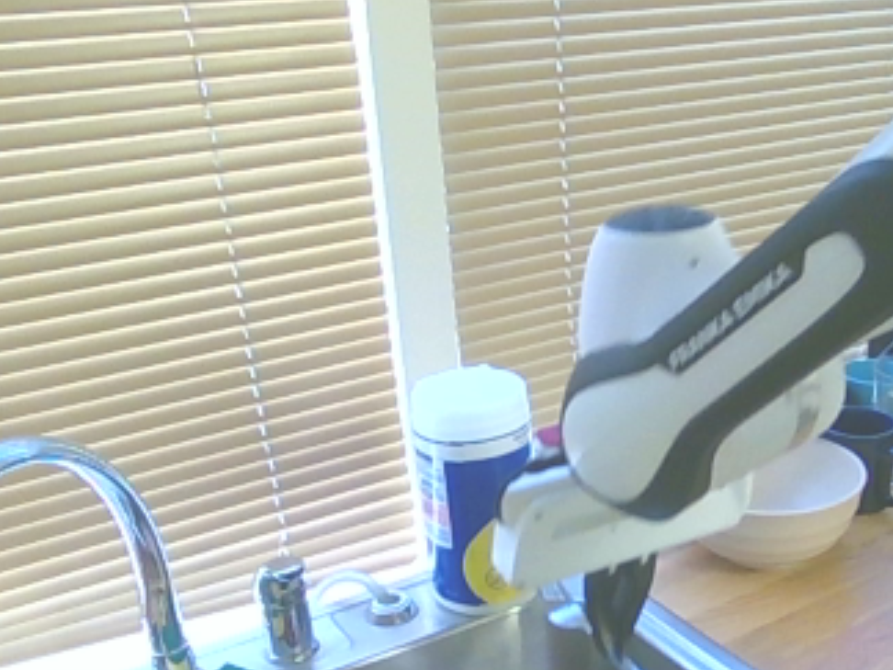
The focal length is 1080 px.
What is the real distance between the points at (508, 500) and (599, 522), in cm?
7.1
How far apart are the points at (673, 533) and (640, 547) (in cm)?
2.8
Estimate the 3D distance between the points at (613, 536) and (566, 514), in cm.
5.0
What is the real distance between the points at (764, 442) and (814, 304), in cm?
13.6
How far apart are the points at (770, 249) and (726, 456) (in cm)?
12.9
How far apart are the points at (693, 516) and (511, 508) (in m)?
0.148
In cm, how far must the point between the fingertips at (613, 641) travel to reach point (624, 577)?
7.3
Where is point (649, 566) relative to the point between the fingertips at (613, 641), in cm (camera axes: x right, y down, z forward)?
2.4, -6.2, -4.0
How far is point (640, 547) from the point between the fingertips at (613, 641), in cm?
10.4
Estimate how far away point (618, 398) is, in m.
0.553
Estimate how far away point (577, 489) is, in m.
0.718
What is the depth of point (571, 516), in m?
0.730
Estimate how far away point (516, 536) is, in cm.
71.6
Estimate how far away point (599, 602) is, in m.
0.814
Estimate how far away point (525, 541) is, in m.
0.717
